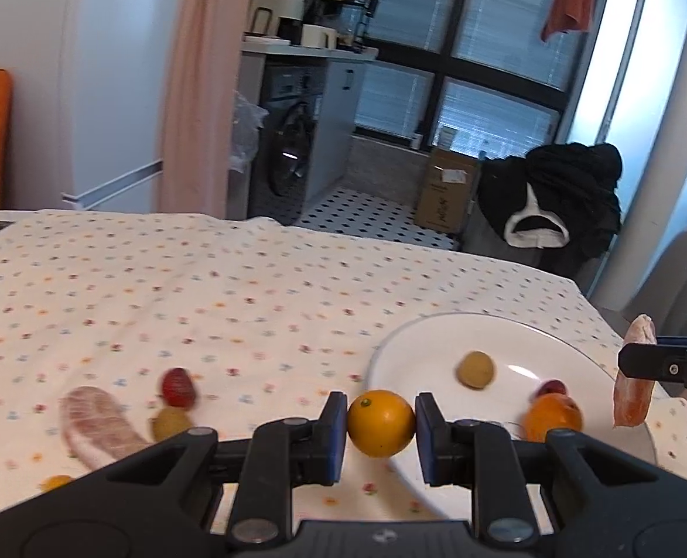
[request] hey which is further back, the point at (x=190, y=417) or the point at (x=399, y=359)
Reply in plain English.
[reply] the point at (x=399, y=359)
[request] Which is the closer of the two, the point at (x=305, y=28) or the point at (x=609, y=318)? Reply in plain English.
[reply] It's the point at (x=609, y=318).
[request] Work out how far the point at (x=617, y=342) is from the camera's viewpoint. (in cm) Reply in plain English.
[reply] It's roughly 40.2 cm from the lens.
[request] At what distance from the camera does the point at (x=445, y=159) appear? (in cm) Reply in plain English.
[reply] The point at (x=445, y=159) sits about 241.2 cm away.
